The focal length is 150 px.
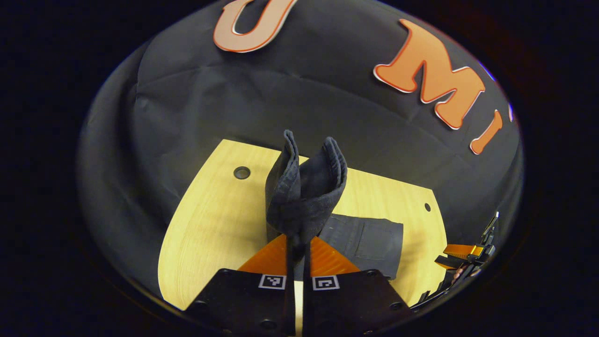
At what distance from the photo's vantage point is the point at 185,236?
27.0cm

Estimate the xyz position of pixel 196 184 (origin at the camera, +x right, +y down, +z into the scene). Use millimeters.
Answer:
(-318, 47, 383)

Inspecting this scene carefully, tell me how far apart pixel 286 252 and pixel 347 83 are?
38.7cm

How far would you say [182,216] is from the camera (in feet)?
1.000

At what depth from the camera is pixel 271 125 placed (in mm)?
442

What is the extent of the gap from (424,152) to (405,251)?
427mm

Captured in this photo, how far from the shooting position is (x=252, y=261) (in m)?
0.086

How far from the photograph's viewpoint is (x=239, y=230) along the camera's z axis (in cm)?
33.8

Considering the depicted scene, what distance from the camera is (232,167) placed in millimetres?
453

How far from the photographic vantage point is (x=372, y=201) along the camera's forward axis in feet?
1.638

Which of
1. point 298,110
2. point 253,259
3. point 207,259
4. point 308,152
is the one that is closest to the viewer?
point 253,259

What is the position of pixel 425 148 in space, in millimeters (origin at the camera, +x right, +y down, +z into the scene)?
(469, -96, 405)

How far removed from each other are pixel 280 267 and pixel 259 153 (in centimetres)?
48.0

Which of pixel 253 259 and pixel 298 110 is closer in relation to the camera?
pixel 253 259

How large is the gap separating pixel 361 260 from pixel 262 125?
54.3 cm

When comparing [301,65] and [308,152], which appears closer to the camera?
[301,65]

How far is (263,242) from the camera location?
0.333m

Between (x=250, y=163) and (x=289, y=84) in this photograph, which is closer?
(x=289, y=84)

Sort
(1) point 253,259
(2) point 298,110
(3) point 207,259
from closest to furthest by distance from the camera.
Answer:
1. (1) point 253,259
2. (3) point 207,259
3. (2) point 298,110

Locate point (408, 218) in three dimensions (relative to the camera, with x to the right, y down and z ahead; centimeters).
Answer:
(46.3, 22.9, 48.2)

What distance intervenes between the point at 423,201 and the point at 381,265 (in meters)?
0.516

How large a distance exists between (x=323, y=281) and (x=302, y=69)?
15.80 inches

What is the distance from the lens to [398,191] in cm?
56.9
